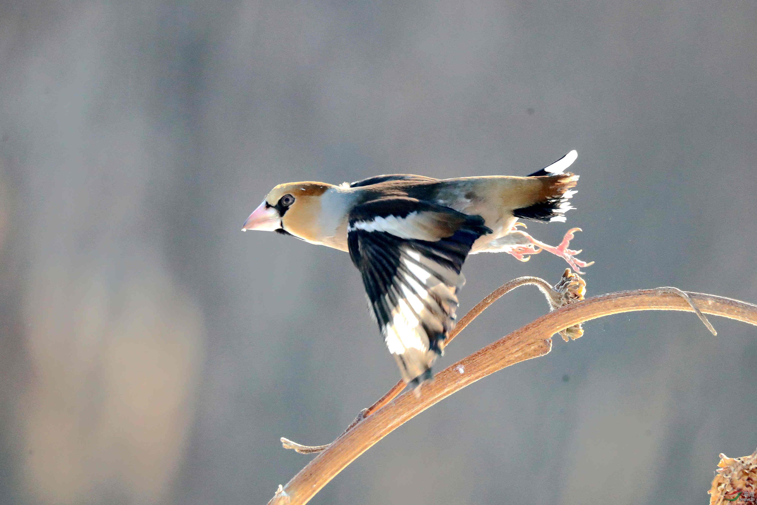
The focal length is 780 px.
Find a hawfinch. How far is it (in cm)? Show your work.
Location: (421, 241)
Edges: (242, 229), (575, 229)
Apparent size = 575 - 242 = 333 px
True size ~ 16.7 cm
Depth = focal length * true size / apparent size = 780 * 16.7 / 333 = 39.1 cm
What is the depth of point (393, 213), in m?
0.384
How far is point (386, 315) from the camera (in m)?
0.348
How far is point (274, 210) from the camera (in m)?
0.429
